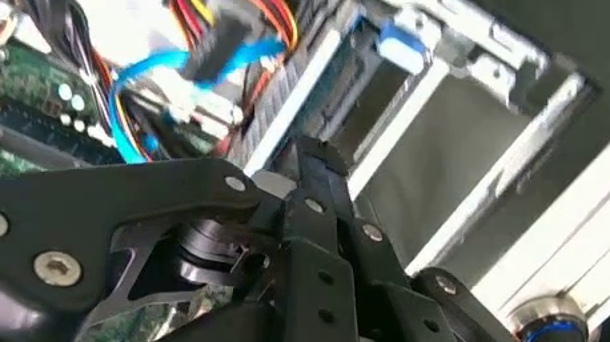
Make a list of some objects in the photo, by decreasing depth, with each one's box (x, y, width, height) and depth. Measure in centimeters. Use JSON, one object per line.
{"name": "blue cable", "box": [108, 39, 178, 125], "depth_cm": 23.5}
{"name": "black power connector", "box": [180, 13, 72, 70], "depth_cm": 16.1}

